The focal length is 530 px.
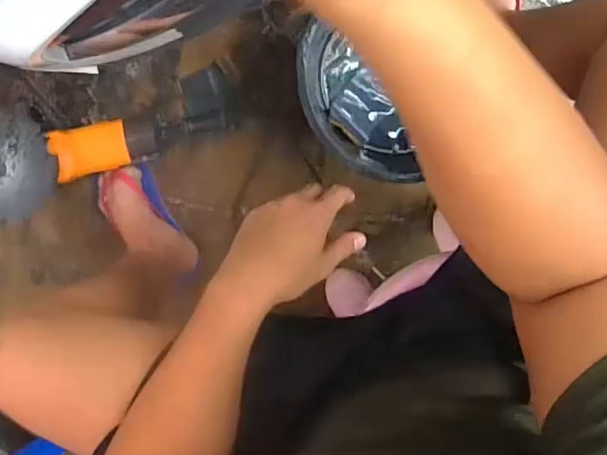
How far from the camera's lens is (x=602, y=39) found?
0.419 meters

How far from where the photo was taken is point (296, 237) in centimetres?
45.3

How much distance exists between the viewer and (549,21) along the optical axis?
1.524 ft

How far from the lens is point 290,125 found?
83.3 cm

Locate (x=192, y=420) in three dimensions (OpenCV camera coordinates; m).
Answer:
(-0.078, 0.150, 0.379)

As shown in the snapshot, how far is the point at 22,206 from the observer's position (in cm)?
70.4

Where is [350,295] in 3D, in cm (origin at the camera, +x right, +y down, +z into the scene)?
(7.5, 10.9, 82.4)

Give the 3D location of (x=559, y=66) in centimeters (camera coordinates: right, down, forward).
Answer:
(26.7, -14.8, 47.3)

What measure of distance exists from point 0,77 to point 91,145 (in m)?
0.303

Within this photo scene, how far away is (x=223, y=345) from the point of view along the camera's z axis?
405mm

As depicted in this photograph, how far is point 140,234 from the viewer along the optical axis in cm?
79.7

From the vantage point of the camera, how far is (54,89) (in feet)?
2.796

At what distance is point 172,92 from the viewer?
84.8 centimetres
